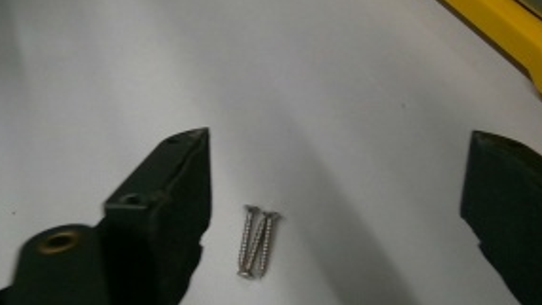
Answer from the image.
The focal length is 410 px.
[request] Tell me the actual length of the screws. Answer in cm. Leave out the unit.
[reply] 2.6
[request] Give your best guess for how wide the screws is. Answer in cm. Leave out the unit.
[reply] 1.2
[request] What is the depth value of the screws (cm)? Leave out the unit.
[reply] 16.3
